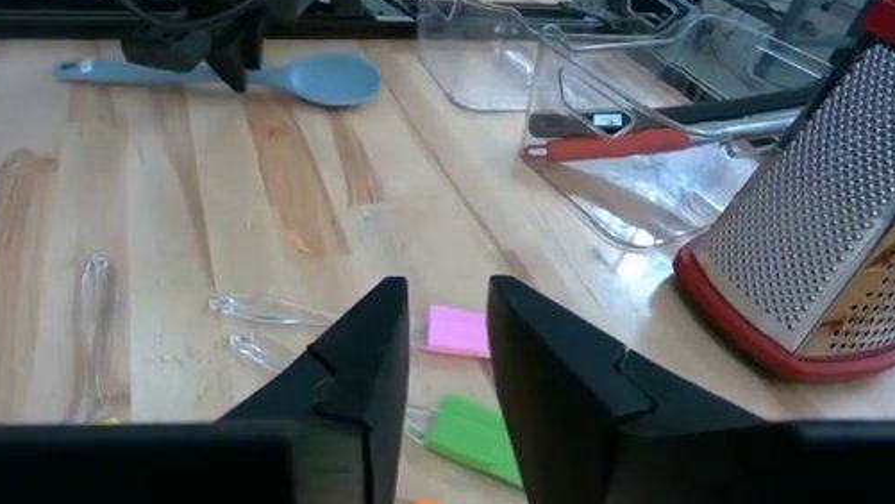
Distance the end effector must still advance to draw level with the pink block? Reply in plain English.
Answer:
Estimated 19.3 cm.
